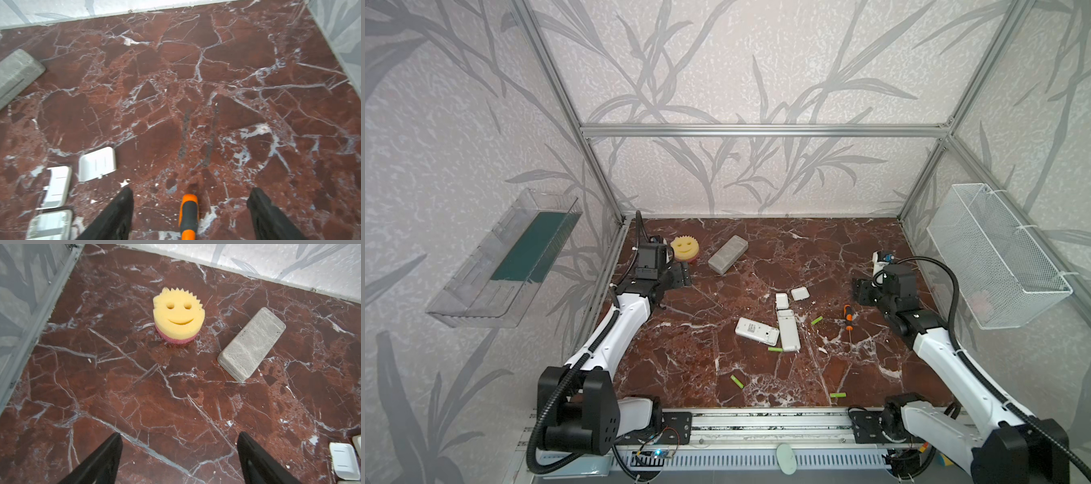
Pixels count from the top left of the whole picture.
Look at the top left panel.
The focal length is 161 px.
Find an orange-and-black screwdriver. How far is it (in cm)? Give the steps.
Position in the image: (188, 213)
Edge pixels: (178, 218), (198, 219)
Apparent span = sqrt((198 - 178)**2 + (219 - 218)**2) = 20 px
True span ~ 2.6 cm
Distance from the camera = focal length * true span / apparent span = 161 * 2.6 / 20 = 20.9 cm
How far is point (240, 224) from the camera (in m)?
0.22
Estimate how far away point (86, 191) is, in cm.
25.3
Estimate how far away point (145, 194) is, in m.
0.24
